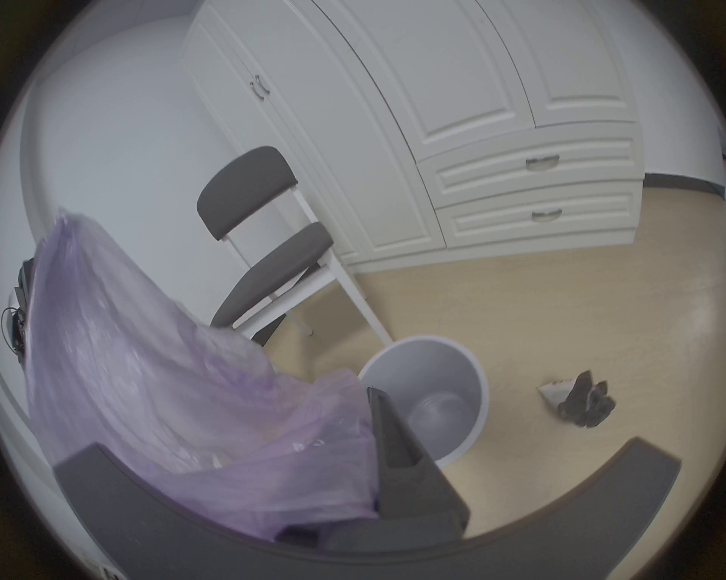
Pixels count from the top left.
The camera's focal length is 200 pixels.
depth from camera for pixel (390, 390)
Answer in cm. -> 39.9 cm
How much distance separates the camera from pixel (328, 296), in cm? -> 115.9 cm
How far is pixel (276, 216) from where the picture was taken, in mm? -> 1220 mm
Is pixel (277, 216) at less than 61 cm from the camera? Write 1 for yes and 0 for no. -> 0
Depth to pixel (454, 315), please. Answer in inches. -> 24.7 in
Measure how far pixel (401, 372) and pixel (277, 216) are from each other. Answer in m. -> 1.260 m
